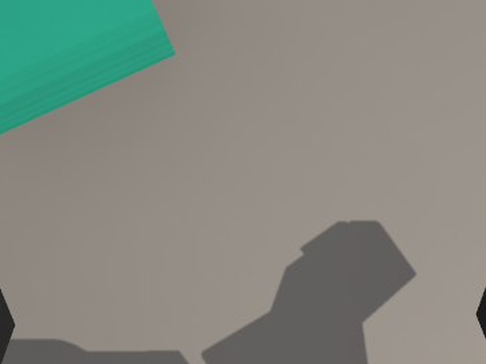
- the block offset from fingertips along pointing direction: 0.049 meters.
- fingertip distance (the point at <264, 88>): 0.063 meters.
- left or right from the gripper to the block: Left.
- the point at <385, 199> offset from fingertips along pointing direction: 0.035 meters.
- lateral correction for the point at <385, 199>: Right by 0.038 meters.
